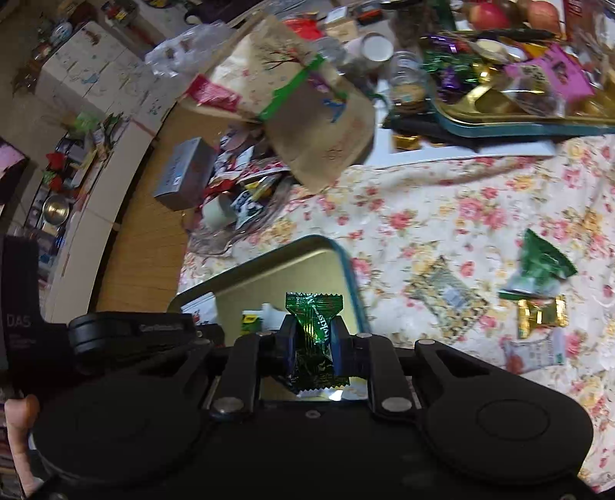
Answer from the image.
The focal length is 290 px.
For this image, determine the depth of the surface at (467, 174). (Unit: cm)
27.4 centimeters
Estimate the camera's range to the surface at (402, 244). (Unit: cm)
30.1 centimeters
whether the surface at (213, 269) is farther from the viewer than the surface at (239, 127)
Write 1 for yes and 0 for no.
0
How far does the surface at (189, 318) lie from the point of view of this shot, in cm?
17.2 centimeters
